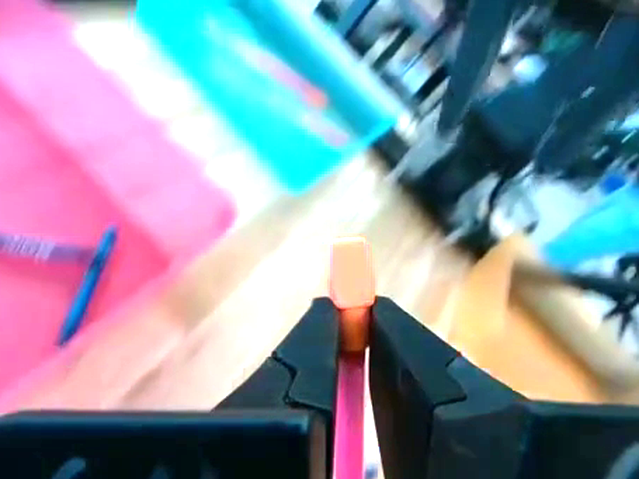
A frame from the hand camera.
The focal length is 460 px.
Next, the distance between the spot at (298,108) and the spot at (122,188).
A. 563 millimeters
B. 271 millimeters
B

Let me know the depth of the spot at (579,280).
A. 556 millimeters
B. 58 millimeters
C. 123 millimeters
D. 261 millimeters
A

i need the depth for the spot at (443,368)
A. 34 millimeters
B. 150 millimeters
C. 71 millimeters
C

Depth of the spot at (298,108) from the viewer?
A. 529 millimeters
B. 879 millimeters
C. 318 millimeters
A

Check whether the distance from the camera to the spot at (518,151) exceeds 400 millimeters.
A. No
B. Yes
B

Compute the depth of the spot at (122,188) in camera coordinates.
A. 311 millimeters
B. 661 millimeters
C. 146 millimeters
A

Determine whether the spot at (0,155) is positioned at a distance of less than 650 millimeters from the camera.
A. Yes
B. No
A

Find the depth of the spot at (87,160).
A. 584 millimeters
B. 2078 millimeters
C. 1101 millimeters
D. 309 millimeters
D

